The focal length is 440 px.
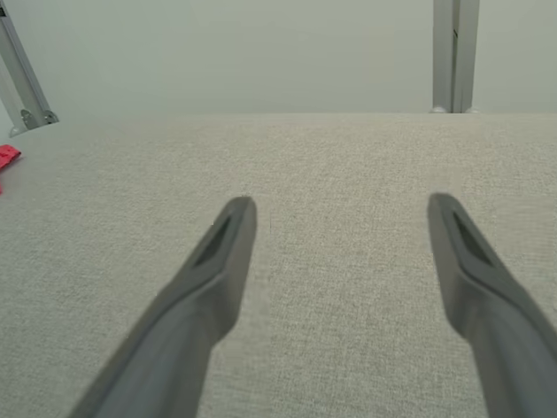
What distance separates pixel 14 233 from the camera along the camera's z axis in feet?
1.321

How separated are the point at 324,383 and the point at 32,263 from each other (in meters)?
0.253

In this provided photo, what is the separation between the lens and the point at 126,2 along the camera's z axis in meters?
0.924

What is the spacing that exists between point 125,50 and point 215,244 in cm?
102.3

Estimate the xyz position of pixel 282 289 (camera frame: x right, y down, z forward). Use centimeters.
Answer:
(0.4, 5.1, 28.4)

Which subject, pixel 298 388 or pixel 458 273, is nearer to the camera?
pixel 458 273

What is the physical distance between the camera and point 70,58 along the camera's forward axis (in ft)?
3.499

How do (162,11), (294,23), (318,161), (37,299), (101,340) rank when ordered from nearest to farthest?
(101,340)
(37,299)
(318,161)
(294,23)
(162,11)

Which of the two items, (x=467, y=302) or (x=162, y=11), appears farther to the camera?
(x=162, y=11)

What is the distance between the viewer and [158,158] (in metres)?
0.477

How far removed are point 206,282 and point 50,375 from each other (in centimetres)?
24.0

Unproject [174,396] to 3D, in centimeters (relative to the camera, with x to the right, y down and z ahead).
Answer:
(-1.5, 2.8, 6.9)

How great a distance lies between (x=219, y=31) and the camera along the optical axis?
88.2 centimetres

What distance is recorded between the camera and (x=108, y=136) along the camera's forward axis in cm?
56.1

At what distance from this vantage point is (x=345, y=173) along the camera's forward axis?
380 mm

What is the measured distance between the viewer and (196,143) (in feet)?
1.617

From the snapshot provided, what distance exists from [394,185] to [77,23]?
93.8 centimetres

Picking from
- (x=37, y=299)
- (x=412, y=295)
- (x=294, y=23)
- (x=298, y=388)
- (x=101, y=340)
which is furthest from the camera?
(x=294, y=23)

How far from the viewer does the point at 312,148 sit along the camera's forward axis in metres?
0.437

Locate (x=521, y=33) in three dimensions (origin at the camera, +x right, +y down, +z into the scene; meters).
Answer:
(0.406, -0.294, 0.670)

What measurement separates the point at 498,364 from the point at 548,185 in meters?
0.308

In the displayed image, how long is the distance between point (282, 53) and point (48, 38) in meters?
0.593

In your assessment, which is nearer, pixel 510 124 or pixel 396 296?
pixel 396 296
